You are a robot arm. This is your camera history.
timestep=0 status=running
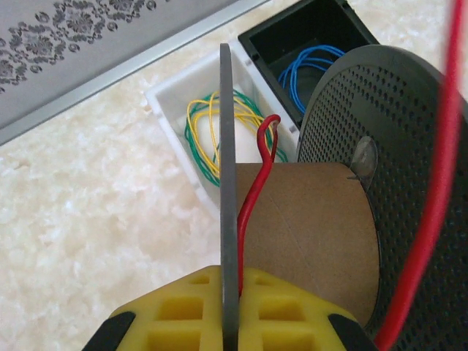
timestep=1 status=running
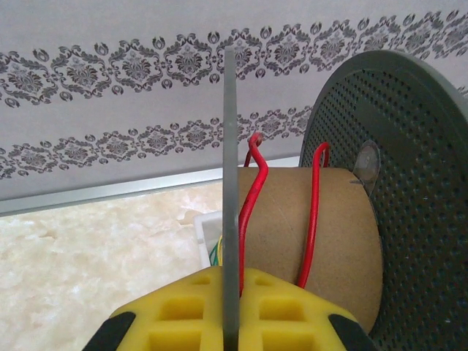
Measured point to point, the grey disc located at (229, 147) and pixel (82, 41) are 0.298 m apart.
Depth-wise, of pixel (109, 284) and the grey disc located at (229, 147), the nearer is the grey disc located at (229, 147).
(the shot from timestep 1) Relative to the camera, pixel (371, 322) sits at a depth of 0.111 m.
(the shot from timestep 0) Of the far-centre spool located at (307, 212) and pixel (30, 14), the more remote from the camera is pixel (30, 14).
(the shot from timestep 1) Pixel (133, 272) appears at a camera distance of 0.407 m.
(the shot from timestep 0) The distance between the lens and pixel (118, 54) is 0.429 m.
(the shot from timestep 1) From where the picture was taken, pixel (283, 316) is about 0.074 m away.
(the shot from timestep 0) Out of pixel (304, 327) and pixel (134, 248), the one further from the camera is pixel (134, 248).
